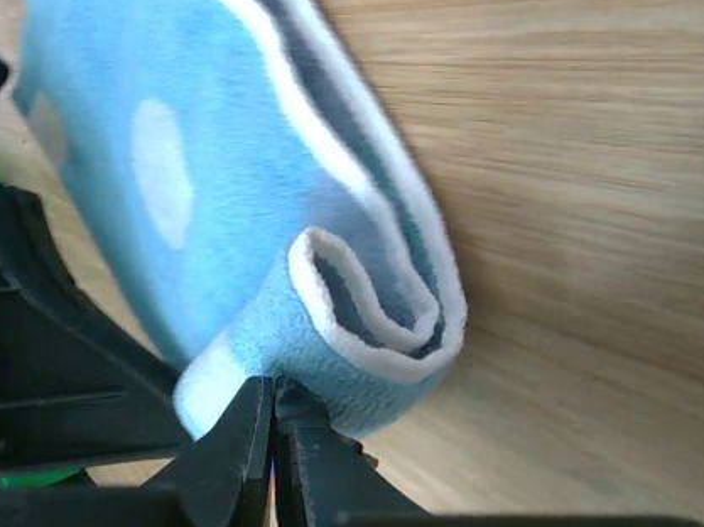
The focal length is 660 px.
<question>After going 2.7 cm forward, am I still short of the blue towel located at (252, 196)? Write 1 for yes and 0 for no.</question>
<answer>1</answer>
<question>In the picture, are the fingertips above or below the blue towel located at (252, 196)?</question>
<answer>below</answer>
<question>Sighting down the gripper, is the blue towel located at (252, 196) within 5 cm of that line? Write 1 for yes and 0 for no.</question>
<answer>1</answer>
